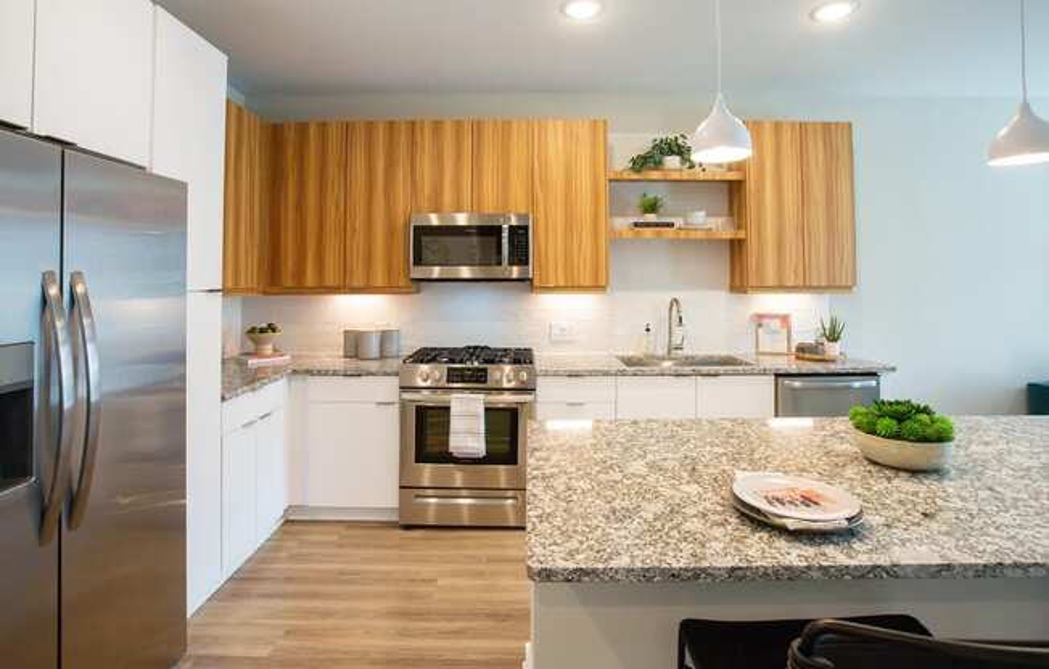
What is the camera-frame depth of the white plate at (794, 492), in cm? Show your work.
Edge pixels: (731, 487), (862, 508)
Actual size parallel to the image plane ≈ 26.6 cm
Apparent size = √((862 - 731)² + (508 - 487)²) = 133 px
Focal length ≈ 560 px
Distance = focal length × actual size / apparent size = 560 × 26.6 / 133 = 112.0 cm
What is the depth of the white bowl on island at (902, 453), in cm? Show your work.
Edge pixels: (853, 442), (951, 455)
Actual size parallel to the image plane ≈ 24.1 cm
Apparent size = √((951 - 853)² + (455 - 442)²) = 99 px
Distance = focal length × actual size / apparent size = 560 × 24.1 / 99 = 136.3 cm
